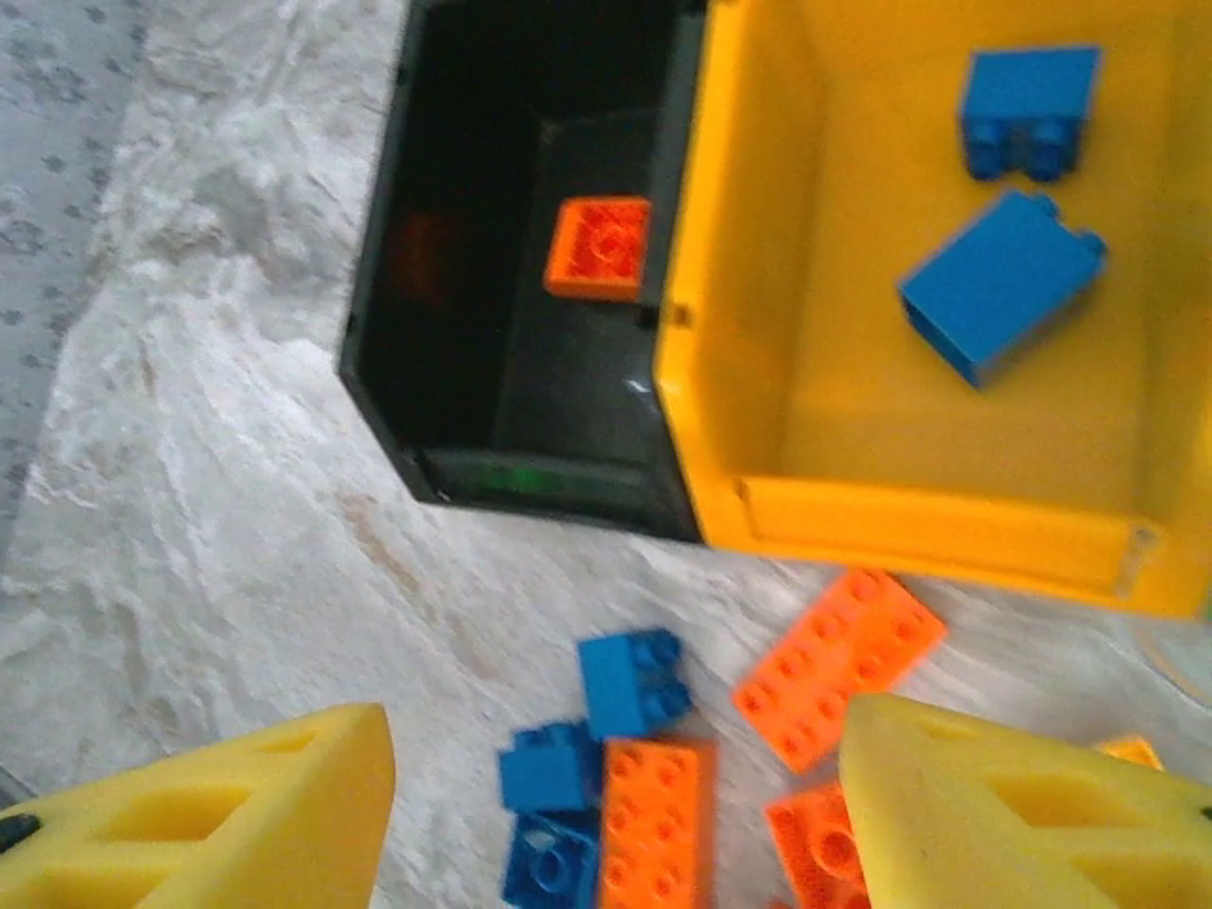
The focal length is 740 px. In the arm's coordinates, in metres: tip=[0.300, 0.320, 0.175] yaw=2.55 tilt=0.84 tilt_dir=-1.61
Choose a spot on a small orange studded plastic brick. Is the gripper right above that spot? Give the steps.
Small orange studded plastic brick: pixel (864, 633)
Spot straight below the gripper: (864, 675)
Gap right in the picture ≈ 0.000 m
Gap up in the picture ≈ 0.012 m
Picture right, in the arm's axes = (cos(yaw), sin(yaw)) = (cos(2.55), sin(2.55)) = (-0.830, 0.558)
Picture up, in the arm's axes = (-sin(yaw), cos(yaw)) = (-0.558, -0.830)
Move = gap right * picture right + gap up * picture up = 0.000 * (-0.830, 0.558) + 0.012 * (-0.558, -0.830) = (-0.007, -0.010) m
Goal = tip + move = (0.300, 0.320) + (-0.007, -0.010) = (0.293, 0.310) m
Length of the move = sqrt((-0.007)^2 + (-0.010)^2) = 0.012 m
Lined up (within 0.02 m)? 0.012 < 0.02, so yes
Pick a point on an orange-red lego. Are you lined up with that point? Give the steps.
Orange-red lego: pixel (595, 260)
Spot straight below the gripper: (864, 675)
Gap right in the picture ≈ -0.083 m
Gap up in the picture ≈ 0.152 m
Picture right, in the arm's axes = (cos(yaw), sin(yaw)) = (cos(2.55), sin(2.55)) = (-0.830, 0.558)
Picture up, in the arm's axes = (-sin(yaw), cos(yaw)) = (-0.558, -0.830)
Move = gap right * picture right + gap up * picture up = -0.083 * (-0.830, 0.558) + 0.152 * (-0.558, -0.830) = (-0.016, -0.172) m
Goal = tip + move = (0.300, 0.320) + (-0.016, -0.172) = (0.284, 0.148) m
Length of the move = sqrt((-0.016)^2 + (-0.172)^2) = 0.173 m
Lined up (within 0.02 m)? 0.173 >= 0.02, so no
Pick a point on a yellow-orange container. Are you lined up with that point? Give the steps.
Yellow-orange container: pixel (830, 440)
Spot straight below the gripper: (864, 675)
Gap right in the picture ≈ -0.005 m
Gap up in the picture ≈ 0.072 m
Picture right, in the arm's axes = (cos(yaw), sin(yaw)) = (cos(2.55), sin(2.55)) = (-0.830, 0.558)
Picture up, in the arm's axes = (-sin(yaw), cos(yaw)) = (-0.558, -0.830)
Move = gap right * picture right + gap up * picture up = -0.005 * (-0.830, 0.558) + 0.072 * (-0.558, -0.830) = (-0.036, -0.063) m
Goal = tip + move = (0.300, 0.320) + (-0.036, -0.063) = (0.264, 0.257) m
Length of the move = sqrt((-0.036)^2 + (-0.063)^2) = 0.073 m
Lined up (within 0.02 m)? 0.073 >= 0.02, so no
